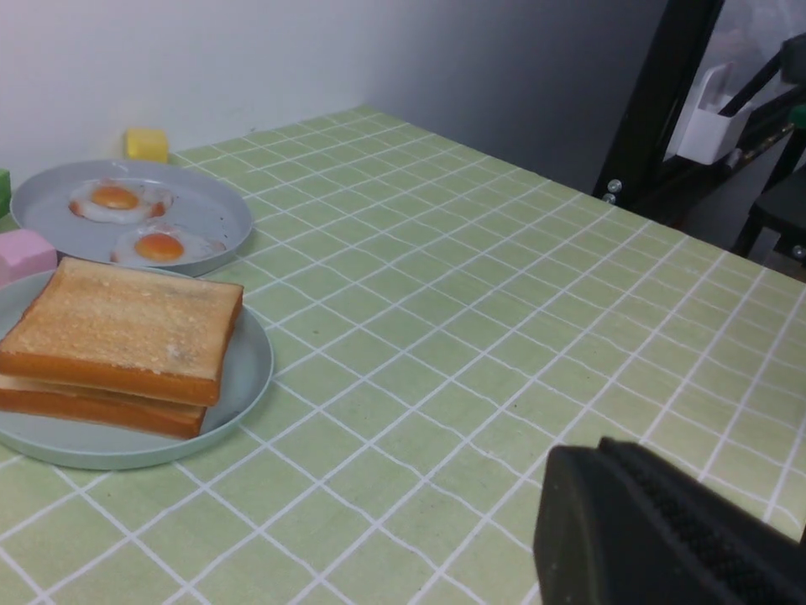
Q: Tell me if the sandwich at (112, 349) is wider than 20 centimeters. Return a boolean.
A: false
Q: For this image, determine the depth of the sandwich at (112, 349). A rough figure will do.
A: The sandwich at (112, 349) sits about 40 centimeters away.
